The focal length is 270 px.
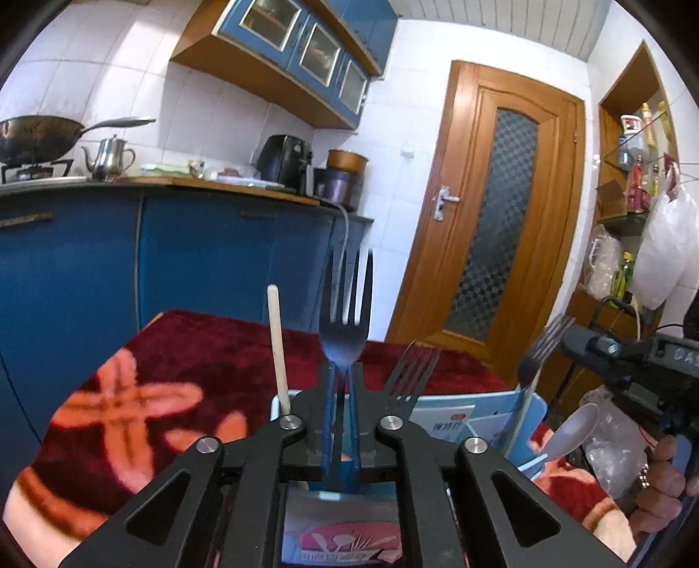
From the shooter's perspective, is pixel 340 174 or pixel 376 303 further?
pixel 376 303

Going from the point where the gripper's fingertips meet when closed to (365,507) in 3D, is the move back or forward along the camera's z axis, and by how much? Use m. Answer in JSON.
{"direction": "back", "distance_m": 0.053}

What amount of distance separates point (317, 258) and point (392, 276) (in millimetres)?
540

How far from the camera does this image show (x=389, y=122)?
132.5 cm

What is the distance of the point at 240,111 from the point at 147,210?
90.6 centimetres

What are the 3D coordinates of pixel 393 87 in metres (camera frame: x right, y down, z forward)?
(0.307, -1.297, 1.255)

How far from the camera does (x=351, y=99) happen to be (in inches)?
47.58

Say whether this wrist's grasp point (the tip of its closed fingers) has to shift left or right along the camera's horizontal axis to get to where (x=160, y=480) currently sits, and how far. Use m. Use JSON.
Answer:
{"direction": "left", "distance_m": 0.048}

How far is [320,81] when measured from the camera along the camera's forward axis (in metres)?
0.945

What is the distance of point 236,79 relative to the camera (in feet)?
2.681

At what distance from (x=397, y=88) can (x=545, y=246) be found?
4.101 ft

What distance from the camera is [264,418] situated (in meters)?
0.226

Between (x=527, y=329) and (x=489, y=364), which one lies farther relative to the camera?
(x=489, y=364)

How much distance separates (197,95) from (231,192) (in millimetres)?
687

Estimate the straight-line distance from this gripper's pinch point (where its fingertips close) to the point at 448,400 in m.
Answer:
0.072

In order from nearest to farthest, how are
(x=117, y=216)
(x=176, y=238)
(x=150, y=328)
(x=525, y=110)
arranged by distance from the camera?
1. (x=150, y=328)
2. (x=117, y=216)
3. (x=176, y=238)
4. (x=525, y=110)

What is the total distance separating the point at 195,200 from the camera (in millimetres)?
533

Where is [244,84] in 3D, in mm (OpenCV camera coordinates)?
(-451, -975, 877)

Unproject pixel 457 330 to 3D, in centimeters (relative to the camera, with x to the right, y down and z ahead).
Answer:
(61.3, 16.6, 136.5)

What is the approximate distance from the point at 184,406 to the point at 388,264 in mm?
1402

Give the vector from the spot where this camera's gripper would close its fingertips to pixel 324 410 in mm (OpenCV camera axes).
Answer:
(-6, 4, -42)

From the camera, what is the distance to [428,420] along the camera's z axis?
0.484ft

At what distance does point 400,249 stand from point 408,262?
9.5cm

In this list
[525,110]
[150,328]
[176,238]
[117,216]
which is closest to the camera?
[150,328]

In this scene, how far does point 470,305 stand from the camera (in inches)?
51.69

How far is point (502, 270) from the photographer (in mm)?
1217
